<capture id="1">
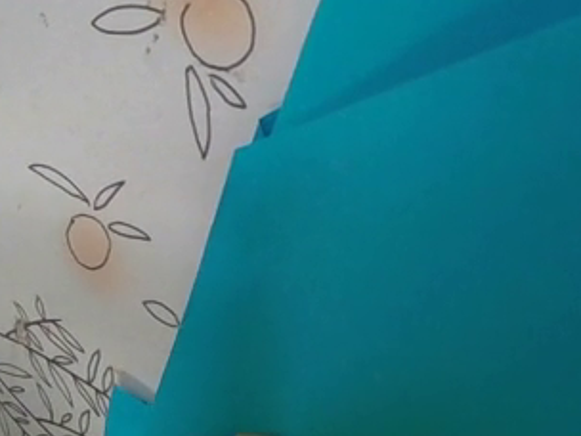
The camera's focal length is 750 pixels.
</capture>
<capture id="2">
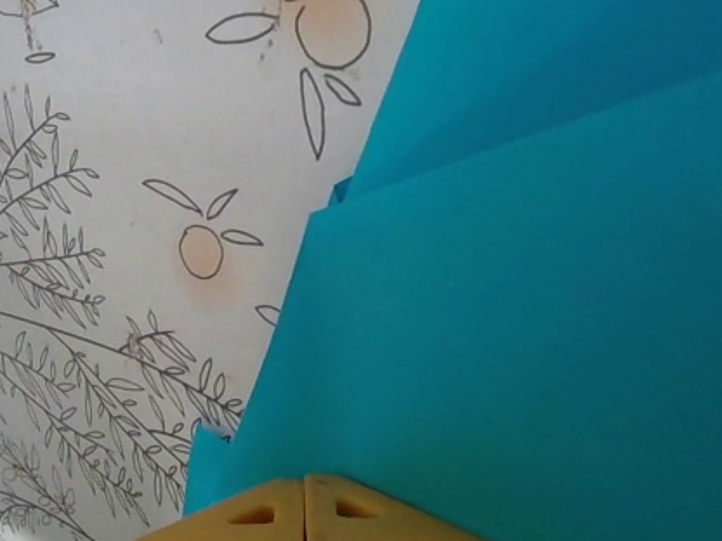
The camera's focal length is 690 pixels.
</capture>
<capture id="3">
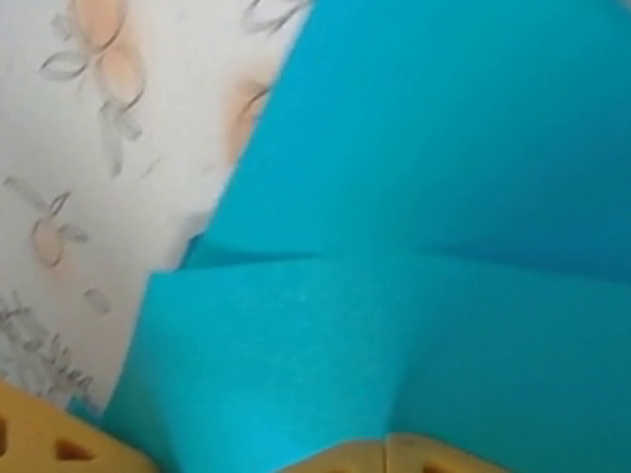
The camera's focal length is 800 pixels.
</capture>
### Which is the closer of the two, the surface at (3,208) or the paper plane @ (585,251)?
the paper plane @ (585,251)

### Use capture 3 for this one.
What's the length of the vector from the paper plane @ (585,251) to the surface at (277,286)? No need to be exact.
~4 centimetres

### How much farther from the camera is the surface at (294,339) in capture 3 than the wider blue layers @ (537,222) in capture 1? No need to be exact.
3 centimetres

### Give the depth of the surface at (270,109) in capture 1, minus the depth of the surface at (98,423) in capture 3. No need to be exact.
-6 centimetres

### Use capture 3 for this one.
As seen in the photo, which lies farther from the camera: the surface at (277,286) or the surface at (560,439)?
the surface at (277,286)

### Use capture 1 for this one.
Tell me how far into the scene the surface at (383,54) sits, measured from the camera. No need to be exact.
~7 centimetres

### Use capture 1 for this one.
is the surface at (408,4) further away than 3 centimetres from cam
yes

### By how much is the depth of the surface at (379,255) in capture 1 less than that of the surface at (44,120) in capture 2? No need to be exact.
3 centimetres

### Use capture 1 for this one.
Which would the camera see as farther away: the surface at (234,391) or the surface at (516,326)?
the surface at (234,391)

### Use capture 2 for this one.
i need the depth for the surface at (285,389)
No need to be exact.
~9 centimetres

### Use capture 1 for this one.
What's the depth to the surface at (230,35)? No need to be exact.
~8 centimetres

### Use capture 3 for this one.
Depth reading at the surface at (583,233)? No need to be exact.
~7 centimetres

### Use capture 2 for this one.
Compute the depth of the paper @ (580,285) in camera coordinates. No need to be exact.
~7 centimetres

